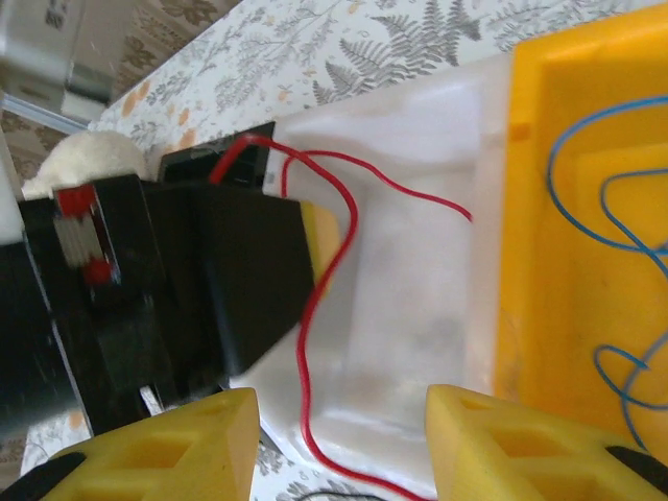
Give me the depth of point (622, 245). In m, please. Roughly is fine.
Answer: I'd estimate 0.17 m.
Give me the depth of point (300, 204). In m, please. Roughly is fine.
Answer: I'd estimate 0.13 m.
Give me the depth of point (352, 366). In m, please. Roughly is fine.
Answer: I'd estimate 0.24 m.
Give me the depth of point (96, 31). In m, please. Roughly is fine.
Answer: I'd estimate 0.10 m.
